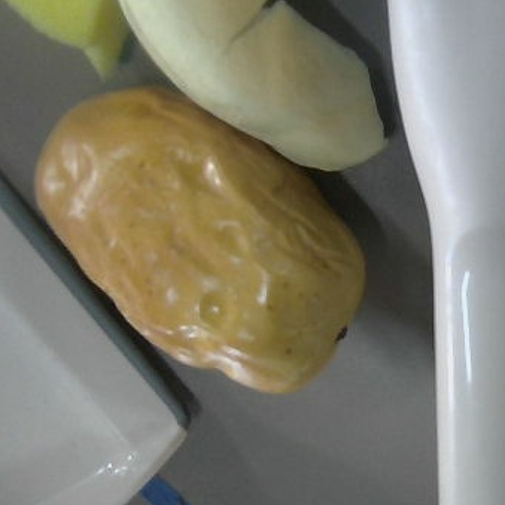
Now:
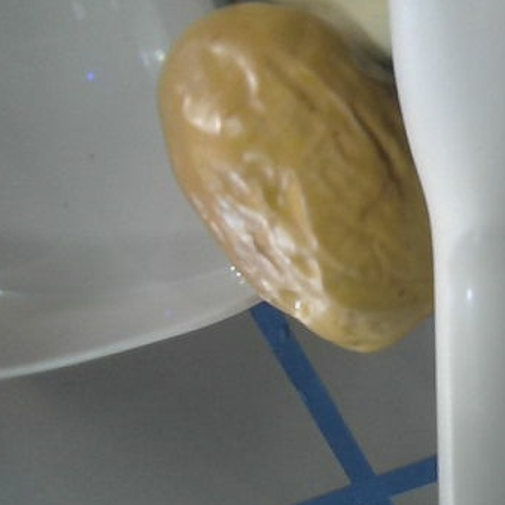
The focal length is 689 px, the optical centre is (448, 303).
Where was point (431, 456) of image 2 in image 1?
out of view
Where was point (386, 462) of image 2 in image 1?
out of view
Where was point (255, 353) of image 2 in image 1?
out of view
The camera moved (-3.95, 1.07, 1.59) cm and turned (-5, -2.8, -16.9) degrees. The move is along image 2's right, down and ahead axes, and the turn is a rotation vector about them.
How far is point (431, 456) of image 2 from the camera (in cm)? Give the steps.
In image 1: out of view, so can't triangulate
Depth by eye ≈ 23.9 cm
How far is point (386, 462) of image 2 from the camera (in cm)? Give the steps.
In image 1: out of view, so can't triangulate
Depth by eye ≈ 24.3 cm
